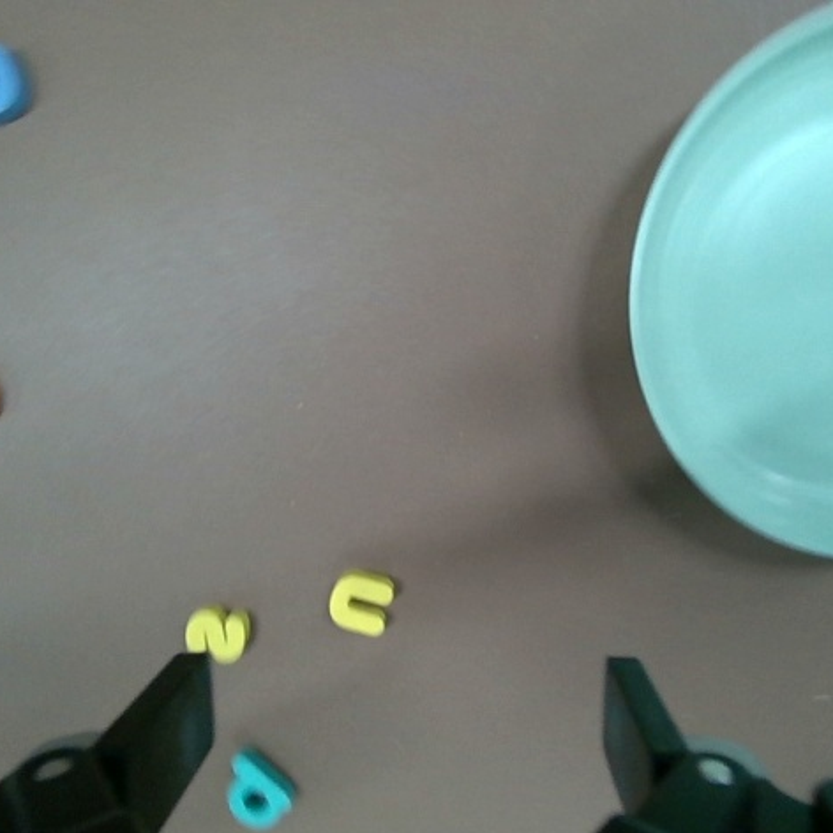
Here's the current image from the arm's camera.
What's the left-right and up-down distance between where the gripper is pointing and the green plate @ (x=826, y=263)?
(1) left 15.3 cm, up 11.0 cm (2) right 15.3 cm, up 11.0 cm (3) right 15.3 cm, down 11.0 cm (4) left 15.3 cm, down 11.0 cm
-> 2
How far in the gripper's pointing direction does the green plate lie beyond the fingertips?
(1) 10.9 cm (2) 18.1 cm
-> 1
